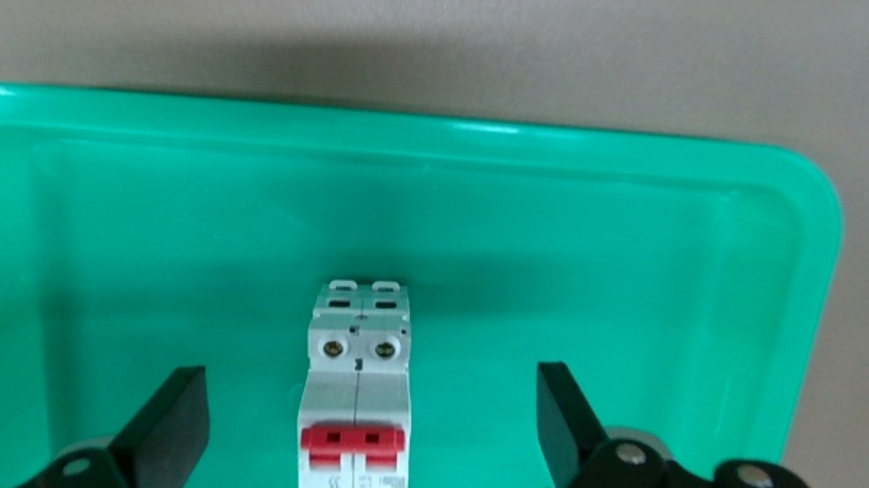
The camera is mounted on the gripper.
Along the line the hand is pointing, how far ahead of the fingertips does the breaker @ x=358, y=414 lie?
roughly 0.9 centimeters
